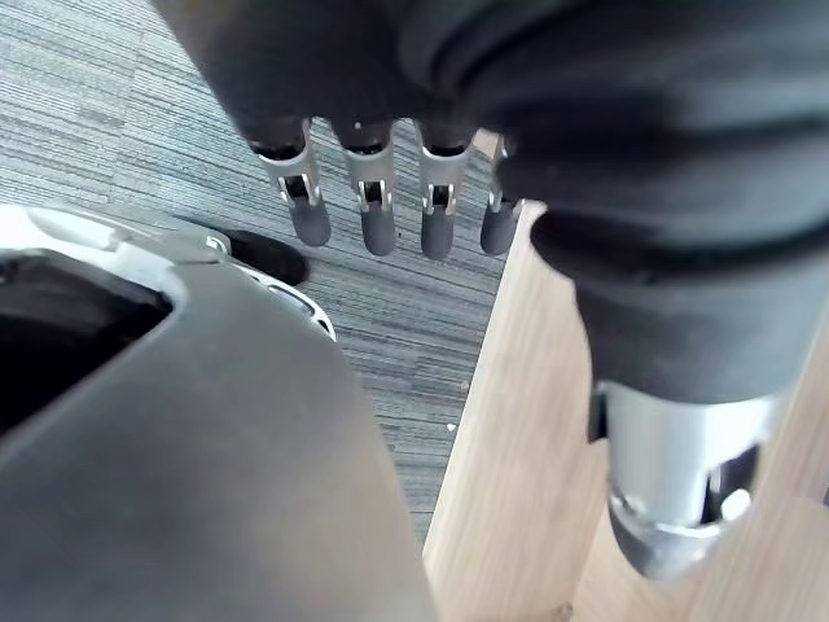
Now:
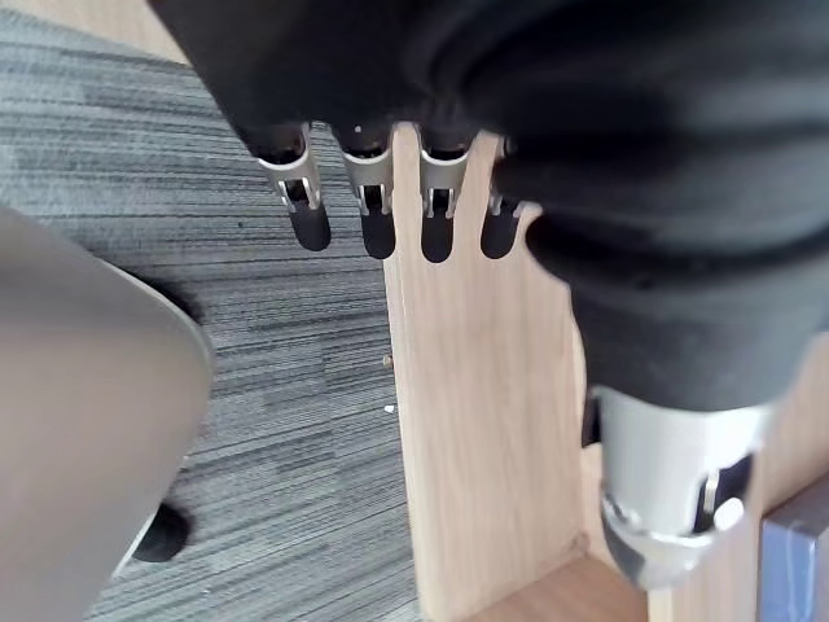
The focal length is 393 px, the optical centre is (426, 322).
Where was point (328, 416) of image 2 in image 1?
[402, 414]
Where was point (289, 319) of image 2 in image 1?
[405, 323]
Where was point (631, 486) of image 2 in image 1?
on the gripper
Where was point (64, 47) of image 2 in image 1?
hidden
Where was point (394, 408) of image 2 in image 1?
[454, 428]
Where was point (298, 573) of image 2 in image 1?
hidden
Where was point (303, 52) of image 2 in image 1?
on the gripper
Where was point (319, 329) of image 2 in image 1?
[423, 340]
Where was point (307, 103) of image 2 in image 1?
on the gripper
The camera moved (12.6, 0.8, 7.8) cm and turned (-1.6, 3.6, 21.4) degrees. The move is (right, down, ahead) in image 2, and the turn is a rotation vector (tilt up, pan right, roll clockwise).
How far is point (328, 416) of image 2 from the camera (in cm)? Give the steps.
Match in image 1: (402, 414)
Lens distortion: small
With the camera's turn undone = (402, 414) rotated by (1.6, -3.6, -21.4) degrees = (411, 410)
Disparity in x = 411 - 328 = 83 px
Pixels from centre = 411 - 426 = -15 px
Depth = (focal length * move right - pixels from centre * move ahead) / disparity = (393 * 12.6 - (-15) * 7.8) / 83 = (4951.8 - (-117)) / 83 = 5068.8 / 83 = 61.1 cm
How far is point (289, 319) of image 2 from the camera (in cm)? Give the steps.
Match in image 1: (405, 323)
Lens distortion: small
With the camera's turn undone = (405, 323) rotated by (1.6, -3.6, -21.4) degrees = (380, 324)
Disparity in x = 380 - 289 = 91 px
Pixels from centre = 380 - 426 = -46 px
Depth = (focal length * move right - pixels from centre * move ahead) / disparity = (393 * 12.6 - (-46) * 7.8) / 91 = (4951.8 - (-358.8)) / 91 = 5310.6 / 91 = 58.4 cm
